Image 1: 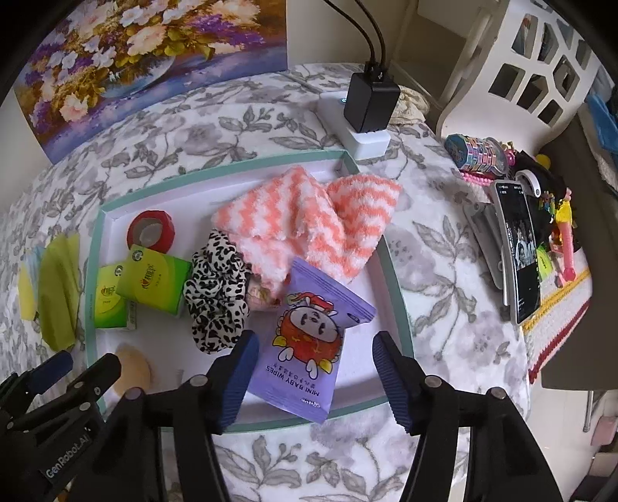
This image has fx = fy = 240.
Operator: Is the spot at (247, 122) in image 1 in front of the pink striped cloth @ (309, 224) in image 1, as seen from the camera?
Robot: no
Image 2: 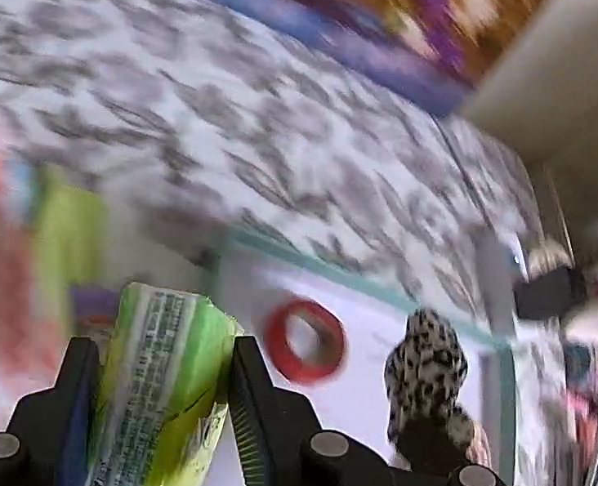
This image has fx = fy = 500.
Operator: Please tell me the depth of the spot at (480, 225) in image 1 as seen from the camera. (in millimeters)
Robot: 235 mm
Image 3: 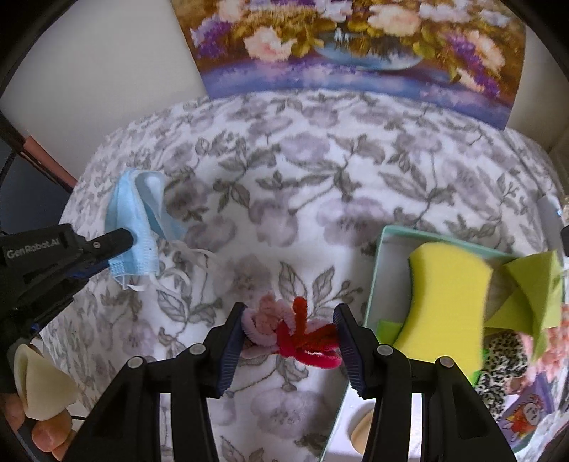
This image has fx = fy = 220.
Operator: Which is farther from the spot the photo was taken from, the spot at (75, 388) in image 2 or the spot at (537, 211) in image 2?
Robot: the spot at (537, 211) in image 2
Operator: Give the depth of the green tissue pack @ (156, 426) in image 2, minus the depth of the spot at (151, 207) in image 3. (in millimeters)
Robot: -44 mm
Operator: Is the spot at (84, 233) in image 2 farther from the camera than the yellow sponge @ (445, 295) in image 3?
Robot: yes
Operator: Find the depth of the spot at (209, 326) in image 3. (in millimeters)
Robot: 204 mm
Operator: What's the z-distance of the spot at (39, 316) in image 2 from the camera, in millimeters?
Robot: 193 mm
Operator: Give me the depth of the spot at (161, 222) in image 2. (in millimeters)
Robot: 317 mm
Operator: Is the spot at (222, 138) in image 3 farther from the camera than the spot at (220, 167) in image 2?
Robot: no
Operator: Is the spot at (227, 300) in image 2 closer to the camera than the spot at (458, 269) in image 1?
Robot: no
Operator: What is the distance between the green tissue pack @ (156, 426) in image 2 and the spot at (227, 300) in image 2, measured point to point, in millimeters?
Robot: 225 mm
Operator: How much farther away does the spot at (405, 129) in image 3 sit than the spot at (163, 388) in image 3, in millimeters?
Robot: 176 mm
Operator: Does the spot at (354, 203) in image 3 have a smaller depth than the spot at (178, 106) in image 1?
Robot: yes
